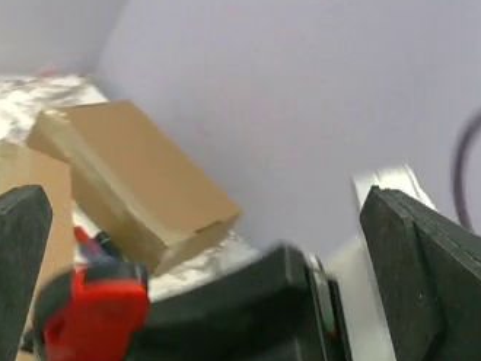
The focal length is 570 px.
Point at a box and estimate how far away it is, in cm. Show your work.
Location: (137, 187)
Endpoints: (60, 108), (201, 249)
Span in the image = sqrt((201 - 60)**2 + (249 - 108)**2) = 199 px
Real span ~ 27.2 cm
Distance from the camera = focal length * real span / span in the image = 570 * 27.2 / 199 = 77.9 cm
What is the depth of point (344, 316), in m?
0.225
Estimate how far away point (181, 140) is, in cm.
97.1
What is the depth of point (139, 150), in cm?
81.0
